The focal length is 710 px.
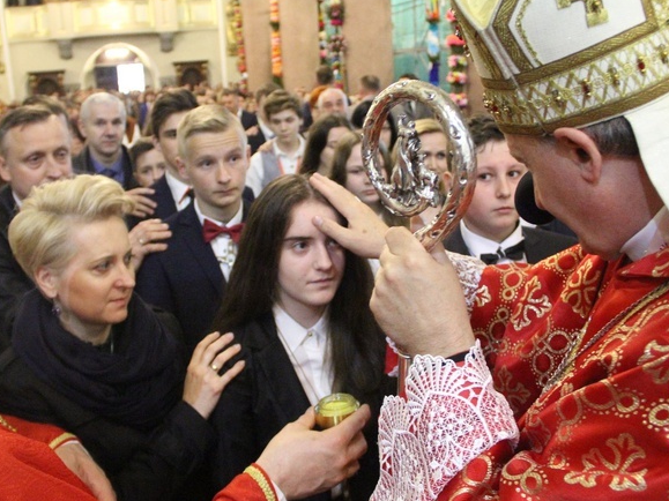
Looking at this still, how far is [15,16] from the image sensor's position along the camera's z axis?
27614 millimetres

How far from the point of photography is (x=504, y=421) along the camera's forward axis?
1119 mm

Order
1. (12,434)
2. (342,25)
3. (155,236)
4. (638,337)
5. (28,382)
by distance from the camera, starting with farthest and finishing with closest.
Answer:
(342,25)
(155,236)
(28,382)
(12,434)
(638,337)

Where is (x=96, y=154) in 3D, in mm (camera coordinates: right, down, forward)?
(-1627, -659, 4844)

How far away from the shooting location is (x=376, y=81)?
8510mm

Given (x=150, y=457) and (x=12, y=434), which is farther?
(x=150, y=457)

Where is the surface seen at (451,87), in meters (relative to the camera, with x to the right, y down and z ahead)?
(1.22, -1.72, 7.57)

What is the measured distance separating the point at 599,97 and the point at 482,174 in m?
1.83

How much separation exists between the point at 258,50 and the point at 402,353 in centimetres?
1475

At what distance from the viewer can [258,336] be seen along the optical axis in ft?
7.07

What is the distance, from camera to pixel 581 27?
1085 mm

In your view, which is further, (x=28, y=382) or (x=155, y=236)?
(x=155, y=236)

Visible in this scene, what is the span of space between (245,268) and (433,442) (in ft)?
4.03

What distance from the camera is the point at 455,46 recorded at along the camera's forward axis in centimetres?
721

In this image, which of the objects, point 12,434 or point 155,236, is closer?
point 12,434

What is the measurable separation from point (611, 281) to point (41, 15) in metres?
30.4

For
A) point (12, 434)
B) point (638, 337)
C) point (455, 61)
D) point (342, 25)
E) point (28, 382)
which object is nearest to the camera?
point (638, 337)

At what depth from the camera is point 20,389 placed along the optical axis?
1936 millimetres

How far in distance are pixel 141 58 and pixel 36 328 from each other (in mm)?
28768

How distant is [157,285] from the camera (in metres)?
2.90

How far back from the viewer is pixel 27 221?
2162 millimetres

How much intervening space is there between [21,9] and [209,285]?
1135 inches

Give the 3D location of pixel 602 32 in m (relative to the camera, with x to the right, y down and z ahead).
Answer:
(0.40, -0.33, 1.09)
